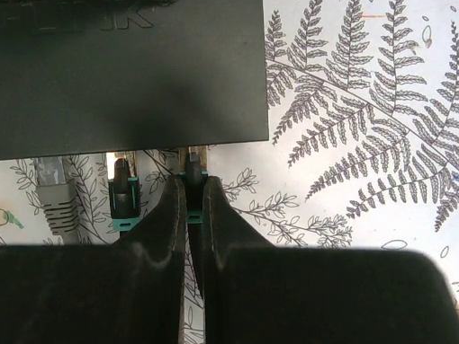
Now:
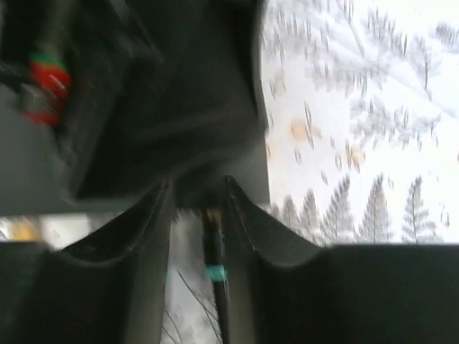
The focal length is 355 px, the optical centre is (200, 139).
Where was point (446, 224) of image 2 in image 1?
[428, 42]
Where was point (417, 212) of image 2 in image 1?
[397, 30]
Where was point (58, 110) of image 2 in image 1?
moved
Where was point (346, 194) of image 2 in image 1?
[319, 12]
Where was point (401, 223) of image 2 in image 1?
[380, 43]
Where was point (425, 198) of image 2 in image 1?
[407, 13]
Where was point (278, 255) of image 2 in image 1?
on the gripper
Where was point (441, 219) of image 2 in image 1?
[423, 37]
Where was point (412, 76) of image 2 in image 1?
out of view
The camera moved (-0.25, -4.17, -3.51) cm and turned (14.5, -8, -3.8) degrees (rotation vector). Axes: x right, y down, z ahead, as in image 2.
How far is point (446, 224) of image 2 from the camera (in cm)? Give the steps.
Same point in image 1: (428, 42)
Lens distortion: small
Corrected for the turn = (428, 42) rotated by (-14.5, 8, 3.8) degrees = (500, 147)
Parallax in y = 147 − 224 = -77 px
Pixels from centre = 147 − 139 = 8 px
Depth = (focal length × move down − pixels from centre × move ahead) ÷ parallax = (355 × (-4.17) − 8 × (-3.51)) ÷ (-77) = (-1480.35 − (-28.08)) ÷ (-77) = -1452.27 ÷ (-77) = 18.9 cm
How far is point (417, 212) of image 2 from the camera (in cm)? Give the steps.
Same point in image 1: (397, 30)
Lens distortion: small
Corrected for the turn = (397, 30) rotated by (-14.5, 8, 3.8) degrees = (462, 133)
Parallax in y = 133 − 212 = -79 px
Pixels from centre = 133 − 139 = -6 px
Depth = (focal length × move down − pixels from centre × move ahead) ÷ parallax = (355 × (-4.17) − (-6) × (-3.51)) ÷ (-79) = (-1480.35 − 21.06) ÷ (-79) = -1501.41 ÷ (-79) = 19.0 cm
